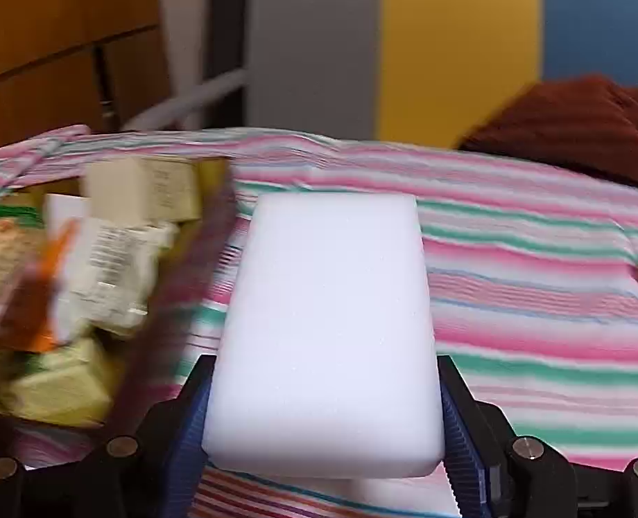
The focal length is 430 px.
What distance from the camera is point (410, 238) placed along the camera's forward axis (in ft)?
0.441

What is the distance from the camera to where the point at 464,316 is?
0.839 ft

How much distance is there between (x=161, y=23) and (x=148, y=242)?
147.2cm

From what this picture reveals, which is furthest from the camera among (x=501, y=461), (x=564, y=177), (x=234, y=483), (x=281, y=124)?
(x=281, y=124)

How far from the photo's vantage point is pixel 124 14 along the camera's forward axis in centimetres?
114.6

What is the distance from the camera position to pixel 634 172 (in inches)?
14.72

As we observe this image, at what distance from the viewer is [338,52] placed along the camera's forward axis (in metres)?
0.953

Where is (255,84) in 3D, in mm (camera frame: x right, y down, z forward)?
(-171, -466, 1070)

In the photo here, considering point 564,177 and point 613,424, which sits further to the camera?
point 564,177

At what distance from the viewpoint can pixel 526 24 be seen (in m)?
0.766

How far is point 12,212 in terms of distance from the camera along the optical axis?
0.157 meters

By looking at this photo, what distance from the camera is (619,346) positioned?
22.1cm

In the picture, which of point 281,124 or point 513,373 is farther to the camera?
point 281,124

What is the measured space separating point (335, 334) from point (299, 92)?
1021mm

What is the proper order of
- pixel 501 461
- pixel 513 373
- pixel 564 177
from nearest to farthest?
pixel 501 461
pixel 513 373
pixel 564 177

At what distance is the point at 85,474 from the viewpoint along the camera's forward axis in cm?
6.4

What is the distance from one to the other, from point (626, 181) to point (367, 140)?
688 mm

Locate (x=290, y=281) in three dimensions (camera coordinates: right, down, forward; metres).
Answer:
(-0.008, 0.007, 0.123)

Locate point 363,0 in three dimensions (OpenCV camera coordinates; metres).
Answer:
(0.106, -0.618, 0.882)

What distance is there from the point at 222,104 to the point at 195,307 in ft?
3.417

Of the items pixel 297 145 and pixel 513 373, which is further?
pixel 297 145

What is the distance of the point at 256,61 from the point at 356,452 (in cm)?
112.6

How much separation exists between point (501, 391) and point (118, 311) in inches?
8.17
